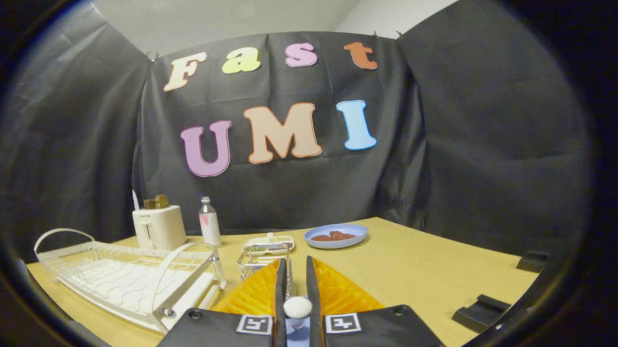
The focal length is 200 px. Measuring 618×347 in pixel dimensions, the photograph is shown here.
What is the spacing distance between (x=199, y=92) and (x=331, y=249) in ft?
3.768

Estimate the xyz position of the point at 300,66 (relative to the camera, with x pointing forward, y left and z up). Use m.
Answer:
(1.071, 0.041, 0.742)

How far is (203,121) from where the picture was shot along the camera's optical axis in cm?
97.1

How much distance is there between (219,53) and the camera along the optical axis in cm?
102.4

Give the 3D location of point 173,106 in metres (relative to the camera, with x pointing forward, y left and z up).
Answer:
(0.942, 0.785, 0.466)

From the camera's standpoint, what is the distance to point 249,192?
99.0 centimetres

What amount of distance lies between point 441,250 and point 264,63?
52.30 inches

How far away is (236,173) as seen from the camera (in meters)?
0.990

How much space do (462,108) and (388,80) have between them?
493mm

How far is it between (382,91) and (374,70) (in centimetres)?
19.5

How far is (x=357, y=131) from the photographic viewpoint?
1.031 metres

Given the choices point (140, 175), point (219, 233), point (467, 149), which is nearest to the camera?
point (219, 233)

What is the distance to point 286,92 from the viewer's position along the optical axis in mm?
1047

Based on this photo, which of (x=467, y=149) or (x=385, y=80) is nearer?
(x=467, y=149)

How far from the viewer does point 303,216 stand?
3.278 ft

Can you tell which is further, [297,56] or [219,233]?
[297,56]

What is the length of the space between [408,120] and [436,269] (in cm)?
95.4

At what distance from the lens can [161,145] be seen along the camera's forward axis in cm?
90.6

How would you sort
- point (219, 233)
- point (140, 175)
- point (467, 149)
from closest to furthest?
point (219, 233) → point (467, 149) → point (140, 175)

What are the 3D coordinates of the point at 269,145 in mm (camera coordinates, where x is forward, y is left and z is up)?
(1016, 200, 165)

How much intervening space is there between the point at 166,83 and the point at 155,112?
0.811 ft

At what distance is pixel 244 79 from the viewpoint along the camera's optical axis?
1.024 m
